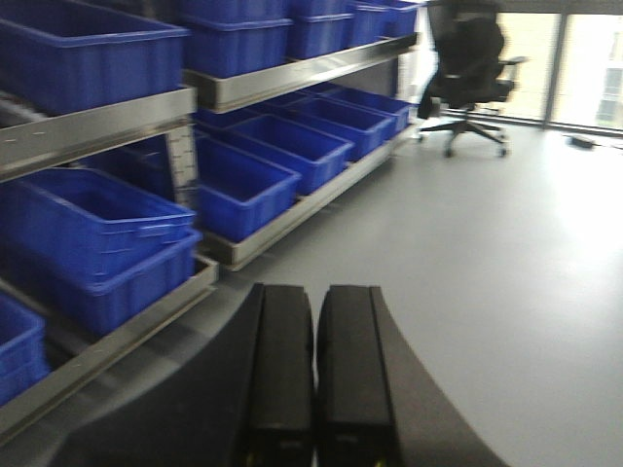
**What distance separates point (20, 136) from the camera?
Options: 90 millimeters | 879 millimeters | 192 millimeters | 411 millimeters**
879 millimeters

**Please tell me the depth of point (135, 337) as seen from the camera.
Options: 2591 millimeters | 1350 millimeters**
1350 millimeters

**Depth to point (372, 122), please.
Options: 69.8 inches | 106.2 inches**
106.2 inches

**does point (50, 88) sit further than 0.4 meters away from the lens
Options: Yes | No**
Yes

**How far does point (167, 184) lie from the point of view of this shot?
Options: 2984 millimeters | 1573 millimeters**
1573 millimeters

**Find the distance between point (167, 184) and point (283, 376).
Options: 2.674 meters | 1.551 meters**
1.551 meters

